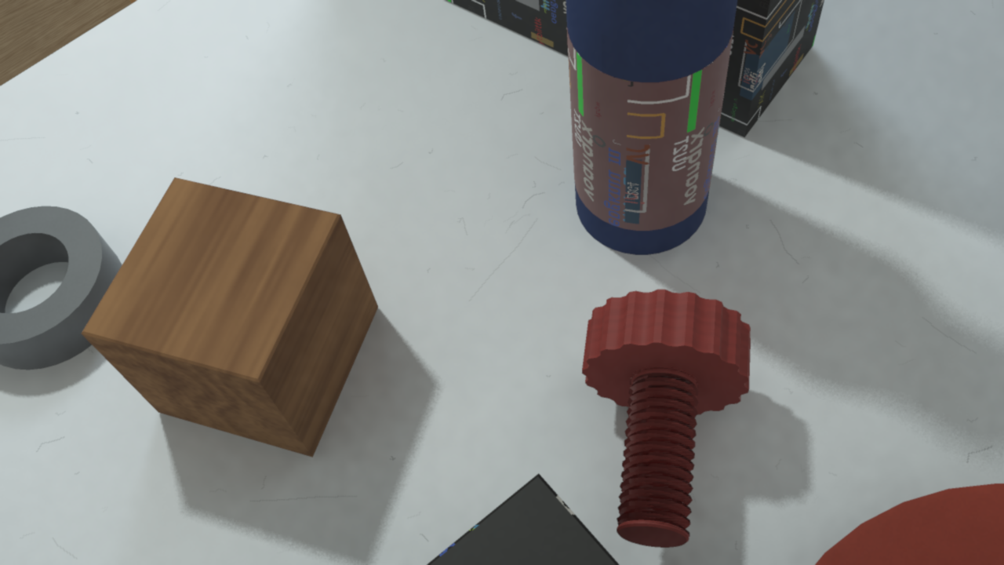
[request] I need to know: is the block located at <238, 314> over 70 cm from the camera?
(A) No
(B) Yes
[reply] (A) No
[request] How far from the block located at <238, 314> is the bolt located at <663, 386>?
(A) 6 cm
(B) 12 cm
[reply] (B) 12 cm
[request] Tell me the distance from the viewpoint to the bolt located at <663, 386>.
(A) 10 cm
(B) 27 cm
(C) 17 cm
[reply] (B) 27 cm
